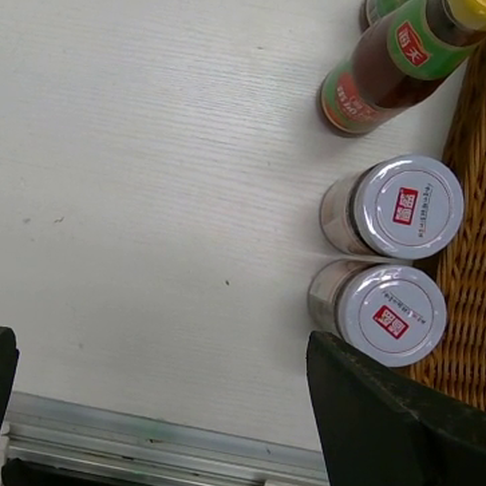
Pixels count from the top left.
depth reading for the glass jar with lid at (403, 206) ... 30 centimetres.
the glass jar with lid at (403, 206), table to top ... 9 centimetres.
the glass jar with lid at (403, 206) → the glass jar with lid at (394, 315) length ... 6 centimetres.
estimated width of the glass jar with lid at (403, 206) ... 6 centimetres.
